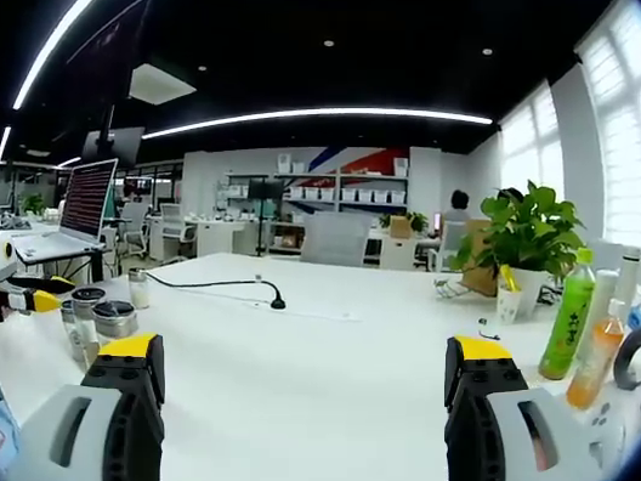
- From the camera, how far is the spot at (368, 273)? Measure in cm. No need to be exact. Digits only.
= 104
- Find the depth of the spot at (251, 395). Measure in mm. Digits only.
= 278
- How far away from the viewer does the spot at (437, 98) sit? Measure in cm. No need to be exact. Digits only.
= 303
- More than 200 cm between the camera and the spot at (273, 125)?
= yes
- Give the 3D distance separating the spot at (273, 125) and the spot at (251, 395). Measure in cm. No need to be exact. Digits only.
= 505
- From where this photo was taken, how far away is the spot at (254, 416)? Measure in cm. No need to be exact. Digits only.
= 24
